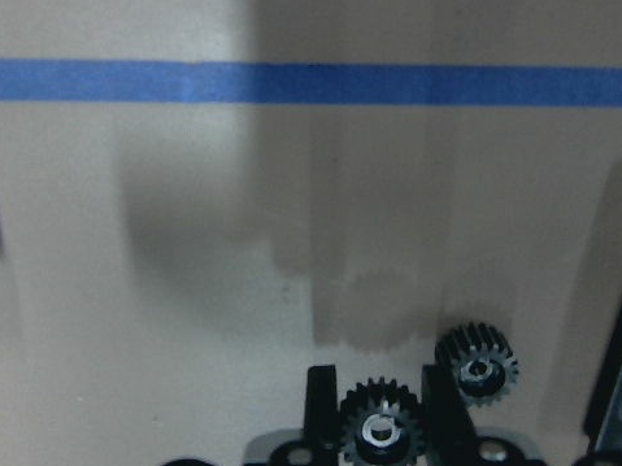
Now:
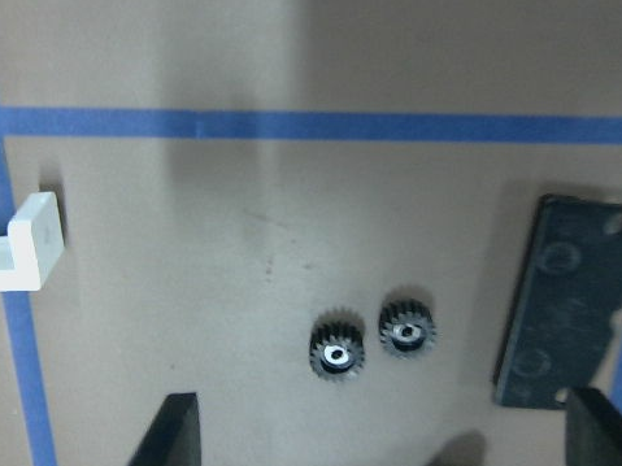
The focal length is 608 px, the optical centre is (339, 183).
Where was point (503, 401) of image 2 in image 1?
[601, 455]
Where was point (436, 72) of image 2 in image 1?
[528, 2]
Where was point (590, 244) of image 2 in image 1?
out of view
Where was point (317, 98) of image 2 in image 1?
[356, 41]
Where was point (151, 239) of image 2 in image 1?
[121, 247]
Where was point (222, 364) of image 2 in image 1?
[223, 413]
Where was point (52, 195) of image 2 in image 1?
out of view
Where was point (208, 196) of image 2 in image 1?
[200, 186]
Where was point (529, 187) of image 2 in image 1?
out of view
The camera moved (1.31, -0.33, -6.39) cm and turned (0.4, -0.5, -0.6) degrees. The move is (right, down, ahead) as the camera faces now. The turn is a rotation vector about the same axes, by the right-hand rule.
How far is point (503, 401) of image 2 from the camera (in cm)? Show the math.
Match in image 1: (601, 455)
Lens distortion: small
Without the rotation = (601, 455) rotated by (-0.4, 0.5, 0.6) degrees = (605, 464)
Disparity in x = 605 - 503 = 102 px
Pixels from centre = 605 - 339 = 266 px
Depth = (focal length * move right - pixels from centre * move ahead) / disparity = (608 * 1.31 - 266 * (-6.39)) / 102 = (796.48 - (-1699.74)) / 102 = 2496.22 / 102 = 24.5 cm
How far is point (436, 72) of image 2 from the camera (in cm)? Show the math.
Match in image 1: (528, 2)
Lens distortion: small
Without the rotation = (528, 2) rotated by (-0.4, 0.5, 0.6) degrees = (535, 8)
Disparity in x = 535 - 436 = 99 px
Pixels from centre = 535 - 339 = 196 px
Depth = (focal length * move right - pixels from centre * move ahead) / disparity = (608 * 1.31 - 196 * (-6.39)) / 99 = (796.48 - (-1252.44)) / 99 = 2048.92 / 99 = 20.7 cm
